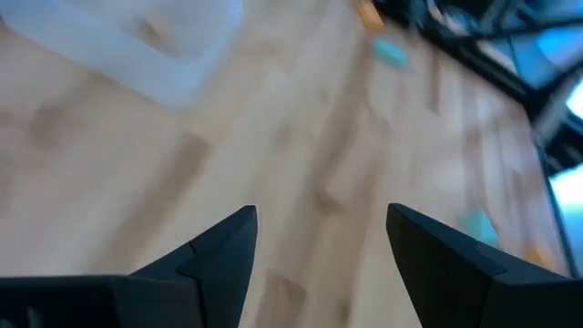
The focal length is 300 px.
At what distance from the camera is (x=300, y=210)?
0.29 meters

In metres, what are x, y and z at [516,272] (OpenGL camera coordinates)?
(0.044, -0.021, -0.059)

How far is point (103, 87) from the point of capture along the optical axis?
0.27 m

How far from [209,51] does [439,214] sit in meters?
0.34

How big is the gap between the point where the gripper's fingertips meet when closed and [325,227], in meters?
0.19

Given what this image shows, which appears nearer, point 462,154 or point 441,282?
point 441,282

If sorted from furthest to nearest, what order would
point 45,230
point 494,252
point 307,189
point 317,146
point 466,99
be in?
point 466,99, point 317,146, point 307,189, point 45,230, point 494,252

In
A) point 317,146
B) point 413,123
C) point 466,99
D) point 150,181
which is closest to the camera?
point 150,181

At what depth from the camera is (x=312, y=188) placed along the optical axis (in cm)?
30.7

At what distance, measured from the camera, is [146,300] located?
1.66 inches

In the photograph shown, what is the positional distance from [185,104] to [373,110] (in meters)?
0.25

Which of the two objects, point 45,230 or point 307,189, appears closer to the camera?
point 45,230

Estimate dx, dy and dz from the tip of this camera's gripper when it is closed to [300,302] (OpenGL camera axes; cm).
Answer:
(-0.5, -9.4, -13.5)

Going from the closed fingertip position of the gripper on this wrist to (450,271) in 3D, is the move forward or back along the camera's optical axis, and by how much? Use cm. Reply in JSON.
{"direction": "back", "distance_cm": 4.0}

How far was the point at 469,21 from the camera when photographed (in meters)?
0.62

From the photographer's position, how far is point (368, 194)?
0.33 m

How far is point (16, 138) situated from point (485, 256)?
0.30 metres

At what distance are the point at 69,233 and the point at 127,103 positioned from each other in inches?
4.86

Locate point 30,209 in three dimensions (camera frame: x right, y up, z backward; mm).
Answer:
(-182, -29, -202)

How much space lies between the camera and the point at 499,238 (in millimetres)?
390

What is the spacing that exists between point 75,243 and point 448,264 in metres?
0.23

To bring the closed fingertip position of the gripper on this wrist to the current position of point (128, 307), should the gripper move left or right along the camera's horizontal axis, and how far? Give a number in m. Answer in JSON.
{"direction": "left", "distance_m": 0.032}

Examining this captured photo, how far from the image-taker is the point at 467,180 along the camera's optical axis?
0.42m

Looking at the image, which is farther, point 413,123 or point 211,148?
point 413,123

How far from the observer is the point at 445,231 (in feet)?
0.26

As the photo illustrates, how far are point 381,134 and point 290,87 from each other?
0.14m

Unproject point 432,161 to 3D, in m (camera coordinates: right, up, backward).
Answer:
(0.193, 0.008, -0.412)
